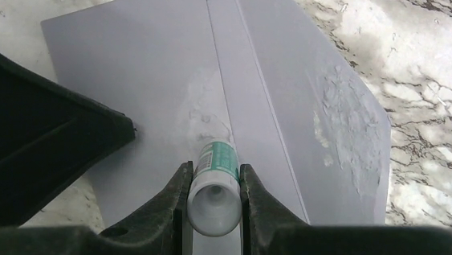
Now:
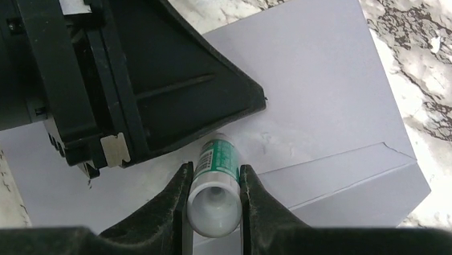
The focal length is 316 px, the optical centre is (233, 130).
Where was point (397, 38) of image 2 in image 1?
out of view
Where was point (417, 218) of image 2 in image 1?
[392, 76]
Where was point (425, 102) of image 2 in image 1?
out of view
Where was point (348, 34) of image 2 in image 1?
out of view
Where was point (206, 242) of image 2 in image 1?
on the gripper
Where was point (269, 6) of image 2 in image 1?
out of view
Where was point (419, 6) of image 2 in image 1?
out of view
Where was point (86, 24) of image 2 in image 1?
out of view
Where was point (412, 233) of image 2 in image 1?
on the gripper
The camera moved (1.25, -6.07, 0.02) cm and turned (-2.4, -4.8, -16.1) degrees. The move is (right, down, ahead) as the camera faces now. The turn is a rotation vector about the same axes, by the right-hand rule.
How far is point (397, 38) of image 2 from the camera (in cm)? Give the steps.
Same point in image 1: out of view, so can't triangulate
Estimated depth ≈ 17.7 cm
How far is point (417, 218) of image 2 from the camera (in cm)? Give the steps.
Same point in image 1: (392, 76)
Lens distortion: small
With the camera's turn undone = (392, 76) rotated by (2.4, 4.8, 16.1) degrees = (439, 112)
Disparity in y = 112 - 218 = -106 px
Pixels from centre = 112 - 130 = -18 px
Depth = (focal length · move down - pixels from centre · move ahead) / disparity = (316 · (-6.07) - (-18) · 0.02) / (-106) = (-1918.12 - (-0.36)) / (-106) = -1917.76 / (-106) = 18.1 cm
